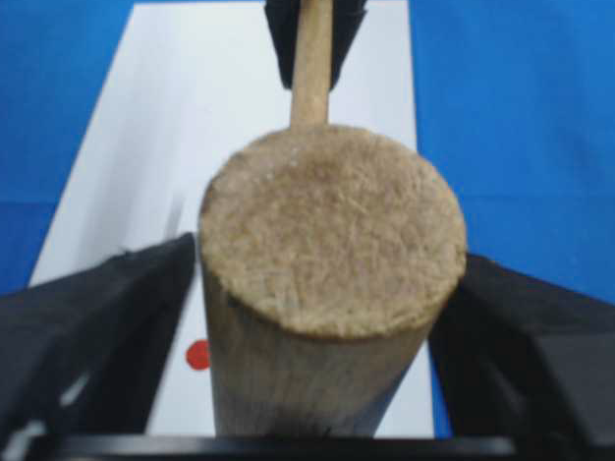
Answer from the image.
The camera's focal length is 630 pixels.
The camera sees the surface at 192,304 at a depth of 0.315 m.
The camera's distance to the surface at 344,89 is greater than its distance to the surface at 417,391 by 0.130 m.
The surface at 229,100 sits 0.433 m from the camera.
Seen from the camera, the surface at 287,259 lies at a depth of 0.086 m.
